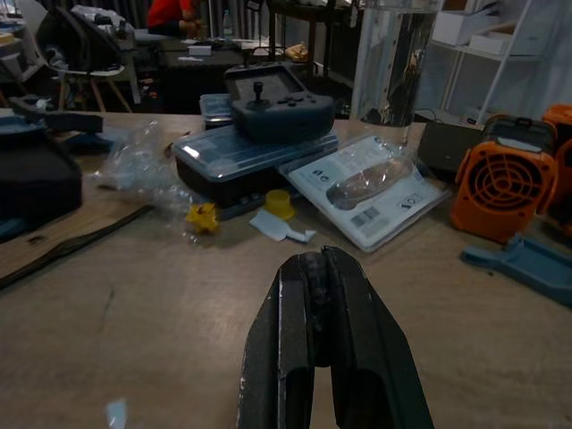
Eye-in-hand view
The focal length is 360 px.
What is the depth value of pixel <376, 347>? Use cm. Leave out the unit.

7

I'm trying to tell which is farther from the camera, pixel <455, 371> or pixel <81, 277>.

pixel <81, 277>

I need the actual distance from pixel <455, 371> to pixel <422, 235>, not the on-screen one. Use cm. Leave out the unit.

13

